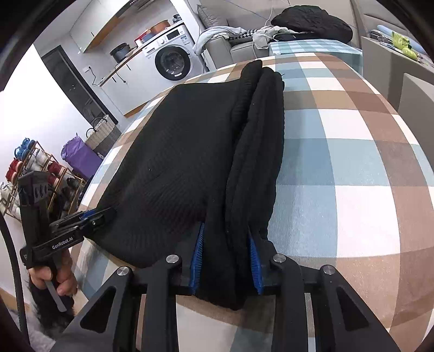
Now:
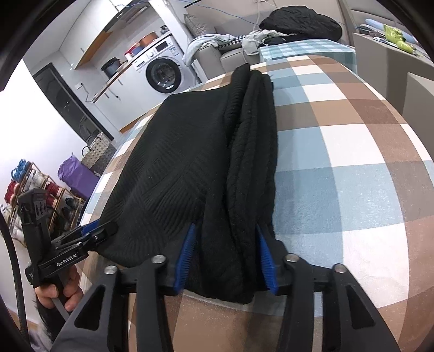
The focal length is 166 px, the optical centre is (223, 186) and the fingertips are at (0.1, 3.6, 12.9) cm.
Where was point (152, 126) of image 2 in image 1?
[157, 116]
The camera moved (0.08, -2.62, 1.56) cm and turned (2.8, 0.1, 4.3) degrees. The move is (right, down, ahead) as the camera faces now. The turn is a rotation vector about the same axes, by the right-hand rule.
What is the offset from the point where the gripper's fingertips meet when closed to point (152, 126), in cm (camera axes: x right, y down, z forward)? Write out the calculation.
In image 1: (157, 116)
Lens distortion: too large to triangulate
Depth by eye ≈ 26.9 cm
Right of the camera ≈ -12.9 cm
Down from the camera ≈ -11.0 cm
From the fingertips = (right, down, depth) − fingertips = (-12.9, -11.0, 26.9) − (0.1, 3.6, 12.9) = (-13.0, -14.6, 14.0) cm
Between the fingers? no
